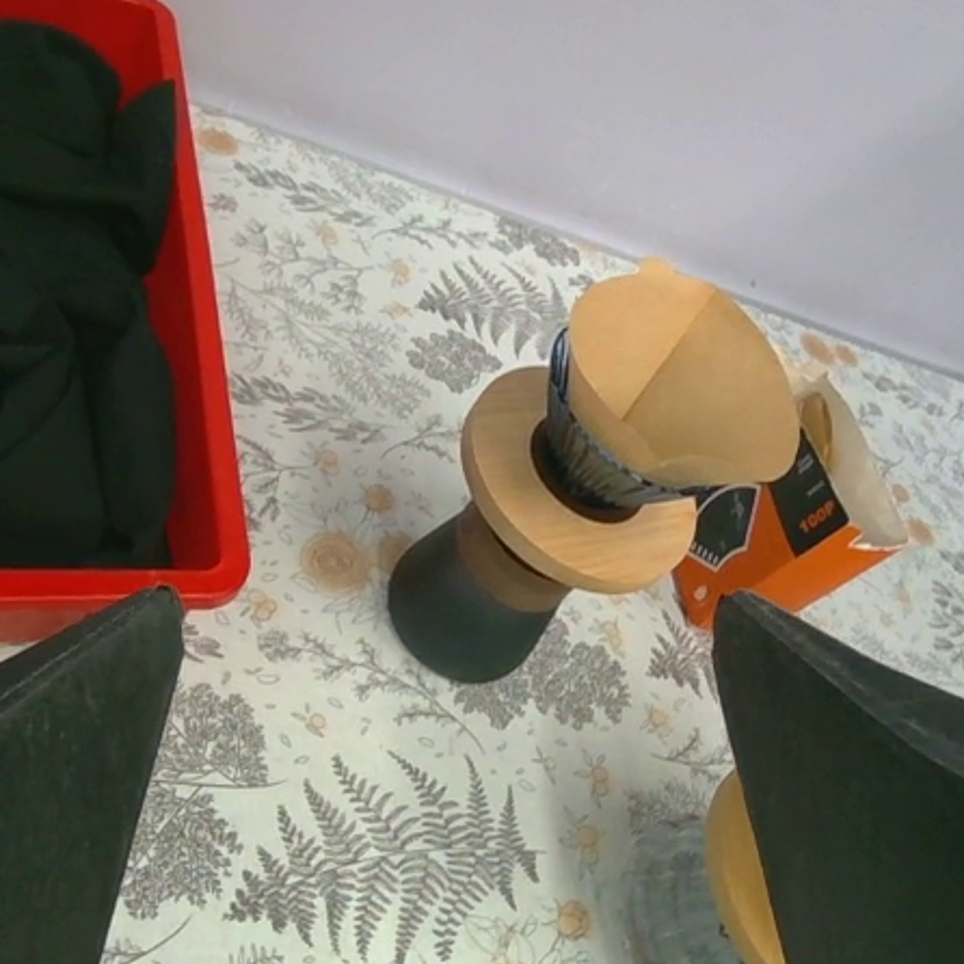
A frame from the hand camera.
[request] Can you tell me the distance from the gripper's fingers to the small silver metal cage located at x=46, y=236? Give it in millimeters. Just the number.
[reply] no small silver metal cage visible
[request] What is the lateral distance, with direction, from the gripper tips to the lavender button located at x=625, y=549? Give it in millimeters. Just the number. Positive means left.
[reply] not visible
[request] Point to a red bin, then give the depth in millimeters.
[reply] x=202, y=429, 434 millimetres
